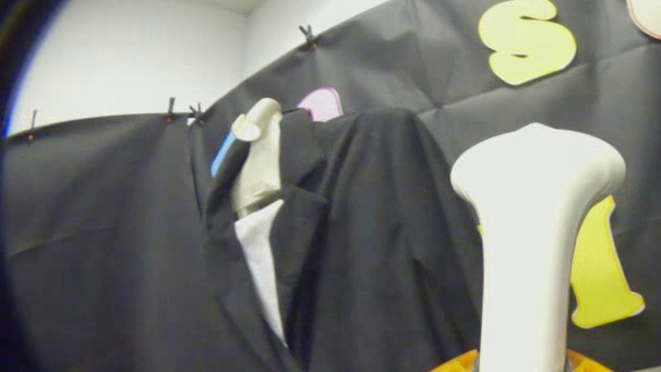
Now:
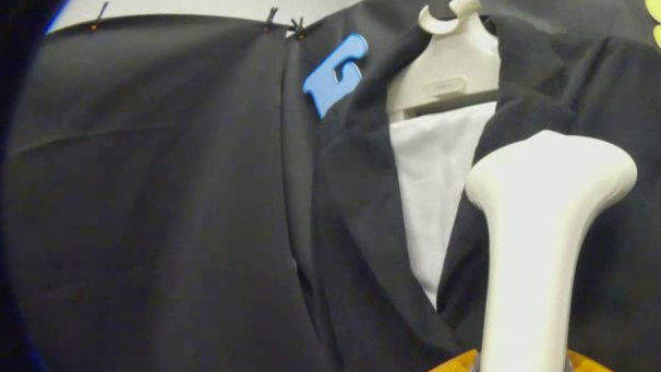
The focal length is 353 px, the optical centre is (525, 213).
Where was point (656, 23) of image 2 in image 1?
[491, 52]
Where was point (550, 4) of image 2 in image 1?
[396, 56]
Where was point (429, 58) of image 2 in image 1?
[249, 161]
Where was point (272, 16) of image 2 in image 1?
[171, 107]
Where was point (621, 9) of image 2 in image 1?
[458, 45]
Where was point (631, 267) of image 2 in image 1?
[394, 317]
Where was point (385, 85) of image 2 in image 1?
[228, 189]
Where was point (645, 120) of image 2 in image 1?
[383, 189]
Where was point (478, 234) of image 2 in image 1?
[288, 303]
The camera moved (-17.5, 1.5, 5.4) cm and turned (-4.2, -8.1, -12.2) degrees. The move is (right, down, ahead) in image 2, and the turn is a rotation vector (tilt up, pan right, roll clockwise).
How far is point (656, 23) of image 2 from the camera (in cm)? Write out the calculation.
Match in image 1: (491, 52)
Lens distortion: too large to triangulate
Estimated depth ~ 63.5 cm
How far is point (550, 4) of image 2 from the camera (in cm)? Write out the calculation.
Match in image 1: (396, 56)
Lens distortion: too large to triangulate
Estimated depth ~ 69.6 cm
